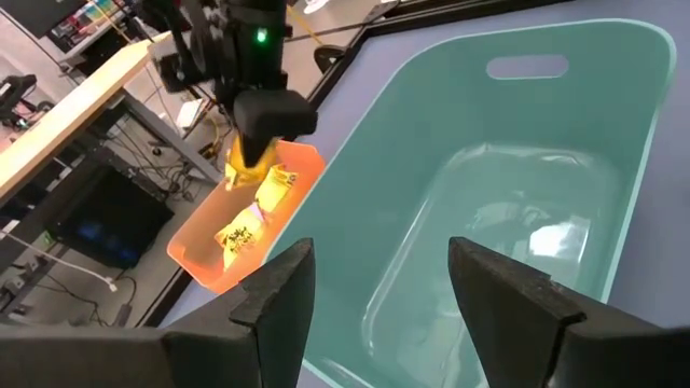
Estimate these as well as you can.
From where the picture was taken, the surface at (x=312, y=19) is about 141.5 in away.
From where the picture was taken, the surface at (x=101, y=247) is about 81.6 in away.
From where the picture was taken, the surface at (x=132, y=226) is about 86.5 in away.
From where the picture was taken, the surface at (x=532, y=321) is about 2.6 in away.
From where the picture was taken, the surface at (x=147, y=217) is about 89.2 in away.
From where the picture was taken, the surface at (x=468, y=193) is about 13.2 in away.
